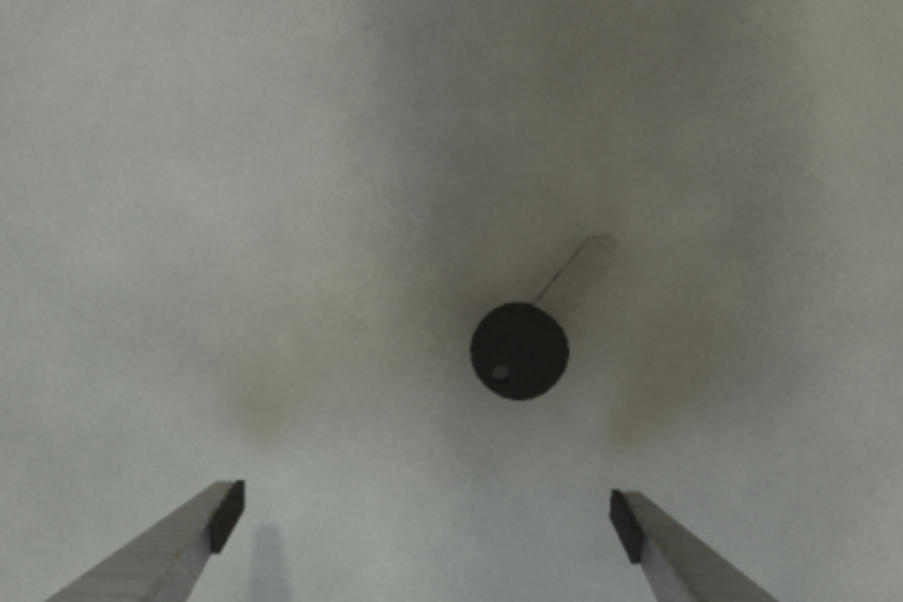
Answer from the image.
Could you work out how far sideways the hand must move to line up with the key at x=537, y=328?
Right 23 millimeters

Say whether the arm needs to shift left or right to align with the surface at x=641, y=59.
Right

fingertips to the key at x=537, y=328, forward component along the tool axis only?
14 millimeters

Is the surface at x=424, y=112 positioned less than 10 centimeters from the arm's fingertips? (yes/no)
Yes

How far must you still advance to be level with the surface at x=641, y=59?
19 millimeters

